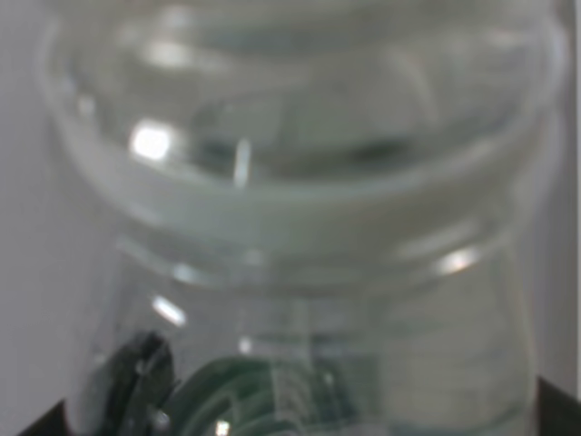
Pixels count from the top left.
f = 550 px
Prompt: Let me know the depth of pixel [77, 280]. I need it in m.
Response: Approx. 0.279 m.

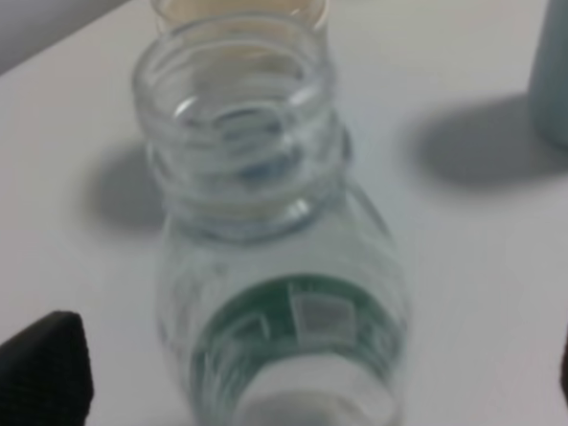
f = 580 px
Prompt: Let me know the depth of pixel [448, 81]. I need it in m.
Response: Approx. 0.388 m.

